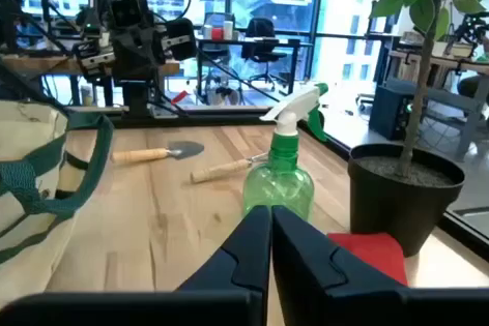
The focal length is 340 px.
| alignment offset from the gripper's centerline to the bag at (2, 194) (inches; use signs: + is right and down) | (-6, 1) |
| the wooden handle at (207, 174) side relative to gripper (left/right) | left |
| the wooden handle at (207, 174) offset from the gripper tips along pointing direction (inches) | 15 |
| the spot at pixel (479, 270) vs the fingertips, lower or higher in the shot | lower |
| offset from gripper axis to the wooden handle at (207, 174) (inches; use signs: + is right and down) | (-3, 5) |
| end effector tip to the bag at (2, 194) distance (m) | 0.16 |
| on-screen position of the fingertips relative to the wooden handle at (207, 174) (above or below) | below |
